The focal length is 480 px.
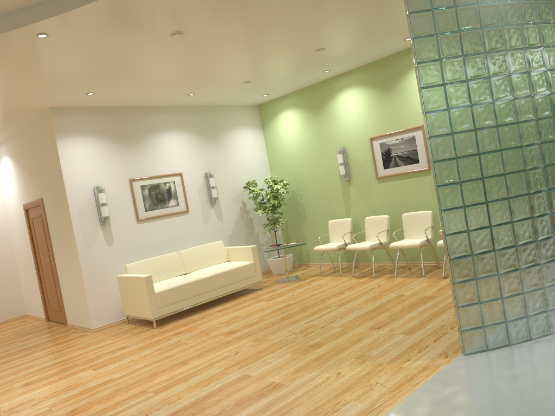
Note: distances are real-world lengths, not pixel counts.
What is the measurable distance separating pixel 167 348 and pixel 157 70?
3.42 metres

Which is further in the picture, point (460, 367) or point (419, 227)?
point (419, 227)

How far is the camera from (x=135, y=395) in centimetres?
434

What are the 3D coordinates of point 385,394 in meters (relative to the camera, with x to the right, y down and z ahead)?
(0.78, 1.36, 3.50)

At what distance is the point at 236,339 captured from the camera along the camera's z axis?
5466mm

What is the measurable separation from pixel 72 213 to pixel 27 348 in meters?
1.99

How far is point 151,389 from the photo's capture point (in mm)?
4404

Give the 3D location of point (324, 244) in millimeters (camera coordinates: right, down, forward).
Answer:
(886, 681, 9080)

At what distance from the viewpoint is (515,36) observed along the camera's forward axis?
397cm

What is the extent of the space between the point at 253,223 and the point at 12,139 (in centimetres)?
453

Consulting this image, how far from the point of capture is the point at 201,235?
854 cm

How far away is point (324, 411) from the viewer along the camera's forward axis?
11.1 ft

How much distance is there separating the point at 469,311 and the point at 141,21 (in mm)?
3849

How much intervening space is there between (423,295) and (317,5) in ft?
11.8

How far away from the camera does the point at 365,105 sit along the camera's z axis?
796cm

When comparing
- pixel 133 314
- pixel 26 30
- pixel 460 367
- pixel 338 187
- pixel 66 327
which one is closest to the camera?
pixel 460 367

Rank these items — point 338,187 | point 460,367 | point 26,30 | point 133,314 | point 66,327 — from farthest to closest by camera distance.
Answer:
point 338,187 → point 66,327 → point 133,314 → point 26,30 → point 460,367

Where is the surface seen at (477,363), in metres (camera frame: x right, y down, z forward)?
(1.55, 1.21, 3.74)

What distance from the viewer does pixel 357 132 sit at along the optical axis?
321 inches

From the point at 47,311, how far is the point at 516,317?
24.9ft

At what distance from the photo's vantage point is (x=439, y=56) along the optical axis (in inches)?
151

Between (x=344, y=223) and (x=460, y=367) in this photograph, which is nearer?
(x=460, y=367)

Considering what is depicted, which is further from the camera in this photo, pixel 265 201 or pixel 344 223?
pixel 265 201
